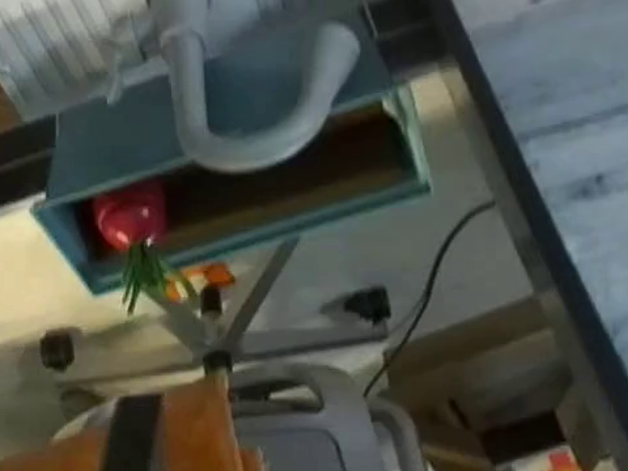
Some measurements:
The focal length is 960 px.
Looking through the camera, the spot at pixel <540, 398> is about 1802 millimeters away.
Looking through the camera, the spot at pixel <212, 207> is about 677 millimeters away.
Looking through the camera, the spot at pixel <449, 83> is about 631 millimeters away.
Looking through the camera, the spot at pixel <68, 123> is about 698 millimeters away.
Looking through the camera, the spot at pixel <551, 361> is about 1726 millimeters away.
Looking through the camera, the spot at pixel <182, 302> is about 1527 millimeters away.
